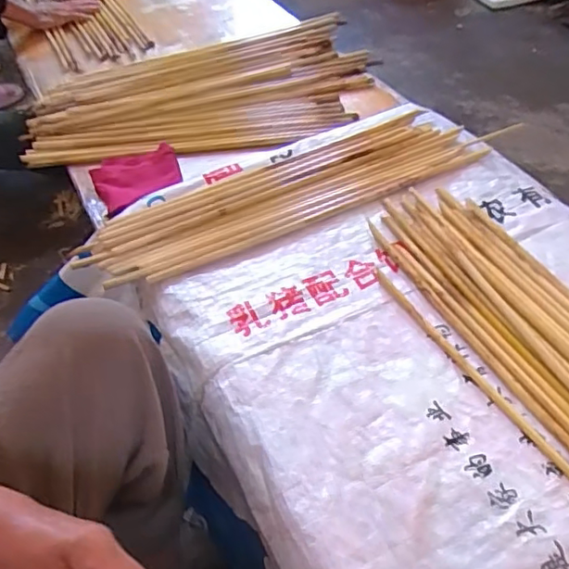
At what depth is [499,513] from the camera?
0.462 meters

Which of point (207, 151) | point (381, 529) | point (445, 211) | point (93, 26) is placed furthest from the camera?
point (93, 26)

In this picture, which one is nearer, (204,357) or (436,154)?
(204,357)

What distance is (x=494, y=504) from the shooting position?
0.468 metres

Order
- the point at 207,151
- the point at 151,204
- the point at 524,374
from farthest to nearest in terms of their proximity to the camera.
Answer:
the point at 207,151
the point at 151,204
the point at 524,374

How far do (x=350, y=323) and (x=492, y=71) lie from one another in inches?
41.32

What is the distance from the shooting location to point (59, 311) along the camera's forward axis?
47.4 centimetres

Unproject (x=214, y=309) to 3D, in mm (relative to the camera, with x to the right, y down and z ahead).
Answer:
(-74, 26, 620)

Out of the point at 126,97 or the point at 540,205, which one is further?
the point at 126,97

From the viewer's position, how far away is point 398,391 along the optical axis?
54.5 centimetres

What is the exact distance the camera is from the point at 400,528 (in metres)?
0.459

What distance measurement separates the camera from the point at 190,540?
662 millimetres

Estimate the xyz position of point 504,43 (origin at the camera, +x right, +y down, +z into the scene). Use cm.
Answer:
(54.7, -60.0, 144.7)

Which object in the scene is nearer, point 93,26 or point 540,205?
point 540,205

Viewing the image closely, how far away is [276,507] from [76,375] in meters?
0.193

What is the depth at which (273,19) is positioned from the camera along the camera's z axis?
1.201 m

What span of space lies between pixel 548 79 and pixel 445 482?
1.152 metres

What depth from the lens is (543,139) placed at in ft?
3.954

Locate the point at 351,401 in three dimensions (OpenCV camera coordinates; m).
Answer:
(0.062, 0.109, 0.540)

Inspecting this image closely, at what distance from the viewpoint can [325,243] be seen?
2.229 feet

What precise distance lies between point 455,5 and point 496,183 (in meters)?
1.118

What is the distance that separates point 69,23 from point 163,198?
2.329ft
